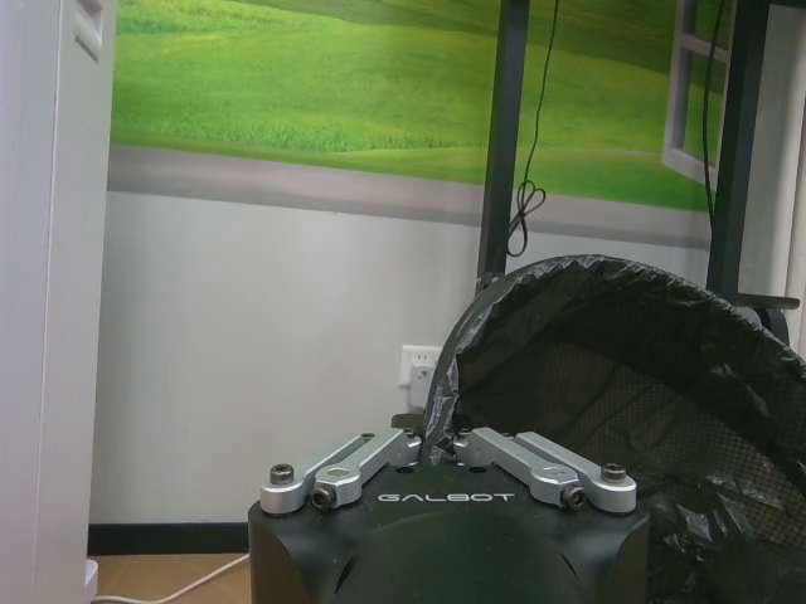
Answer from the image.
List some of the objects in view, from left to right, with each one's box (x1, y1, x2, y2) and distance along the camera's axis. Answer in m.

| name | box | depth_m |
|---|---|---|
| white cabinet | [0, 0, 116, 604] | 0.519 |
| white wall socket | [399, 345, 442, 388] | 1.023 |
| black trash bag | [423, 255, 806, 604] | 0.283 |
| black metal frame | [477, 0, 806, 308] | 0.993 |
| black cable | [506, 0, 560, 258] | 1.003 |

